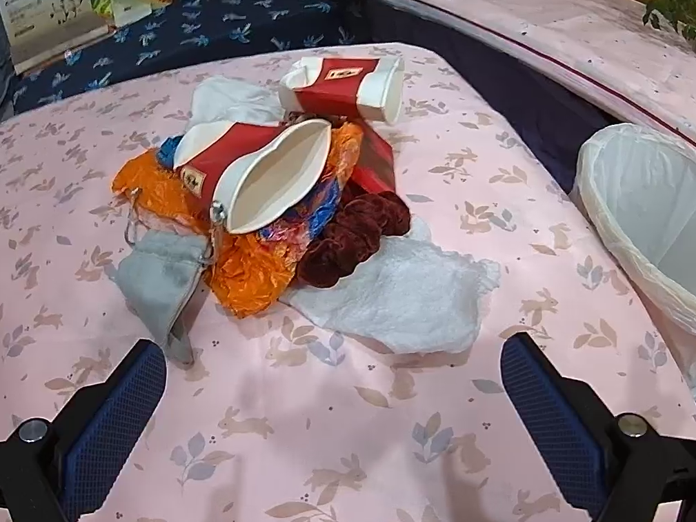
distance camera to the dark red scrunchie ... 0.236 m
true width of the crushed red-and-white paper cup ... 0.086 m
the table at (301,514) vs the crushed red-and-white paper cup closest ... the table
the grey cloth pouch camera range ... 0.249 m
